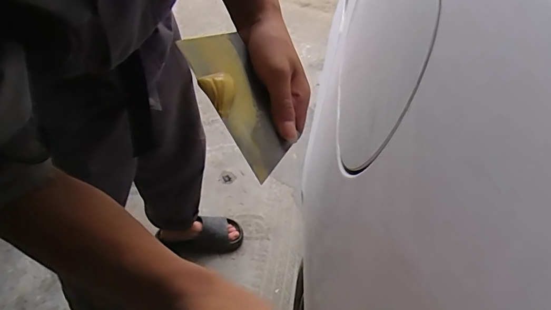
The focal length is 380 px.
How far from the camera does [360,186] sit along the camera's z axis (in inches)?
10.53

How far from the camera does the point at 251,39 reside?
35.7cm

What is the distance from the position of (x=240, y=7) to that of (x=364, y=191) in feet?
0.786

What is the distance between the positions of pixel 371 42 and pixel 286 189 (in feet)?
3.786

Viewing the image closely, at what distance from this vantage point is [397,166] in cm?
22.0

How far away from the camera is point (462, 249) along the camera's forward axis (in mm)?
150

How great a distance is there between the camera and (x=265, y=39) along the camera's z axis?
351 millimetres

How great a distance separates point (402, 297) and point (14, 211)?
0.303 meters

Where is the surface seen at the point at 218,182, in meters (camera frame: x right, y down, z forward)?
(-0.223, 0.108, 1.492)

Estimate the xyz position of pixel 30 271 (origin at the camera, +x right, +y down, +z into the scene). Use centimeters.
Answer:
(-72.4, 34.5, 113.3)

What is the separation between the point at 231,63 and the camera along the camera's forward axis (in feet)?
1.119

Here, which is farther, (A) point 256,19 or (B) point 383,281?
(A) point 256,19

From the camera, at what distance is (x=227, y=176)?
59.53 inches

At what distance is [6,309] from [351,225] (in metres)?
1.262

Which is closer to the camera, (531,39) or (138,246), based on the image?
(531,39)

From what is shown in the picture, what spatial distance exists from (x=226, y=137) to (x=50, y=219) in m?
1.351

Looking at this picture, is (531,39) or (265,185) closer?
(531,39)

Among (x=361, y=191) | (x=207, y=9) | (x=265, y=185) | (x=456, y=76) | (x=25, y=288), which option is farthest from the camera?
(x=207, y=9)

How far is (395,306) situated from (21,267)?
1.277 meters

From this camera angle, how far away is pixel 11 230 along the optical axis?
321mm

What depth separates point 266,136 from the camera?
1.097 feet

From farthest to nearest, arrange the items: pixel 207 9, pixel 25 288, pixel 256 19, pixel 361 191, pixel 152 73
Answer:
pixel 207 9 > pixel 25 288 > pixel 152 73 > pixel 256 19 > pixel 361 191

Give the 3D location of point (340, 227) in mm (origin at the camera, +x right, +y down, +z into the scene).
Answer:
(49, 54, 287)
